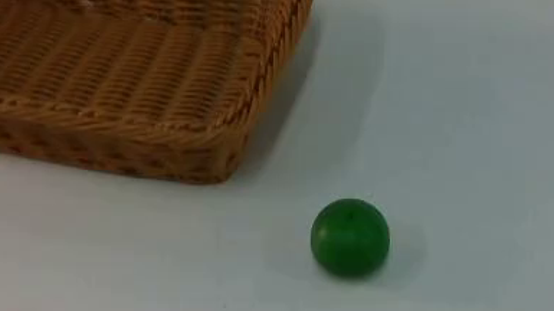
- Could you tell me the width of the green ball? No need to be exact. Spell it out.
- Forty-one millimetres
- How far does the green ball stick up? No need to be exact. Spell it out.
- Thirty-seven millimetres
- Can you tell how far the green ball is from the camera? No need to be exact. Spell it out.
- Four hundred fifty-five millimetres
